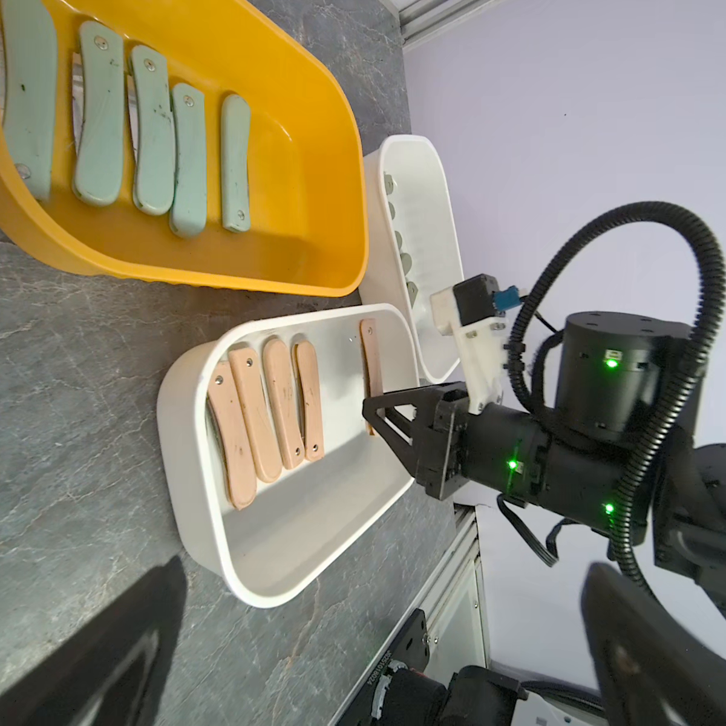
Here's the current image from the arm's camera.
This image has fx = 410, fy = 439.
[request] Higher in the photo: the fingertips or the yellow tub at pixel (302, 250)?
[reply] the yellow tub at pixel (302, 250)
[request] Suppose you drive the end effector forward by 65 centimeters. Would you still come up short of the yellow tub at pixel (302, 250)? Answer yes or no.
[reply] no
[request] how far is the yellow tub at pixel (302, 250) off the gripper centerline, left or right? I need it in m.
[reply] 0.059 left
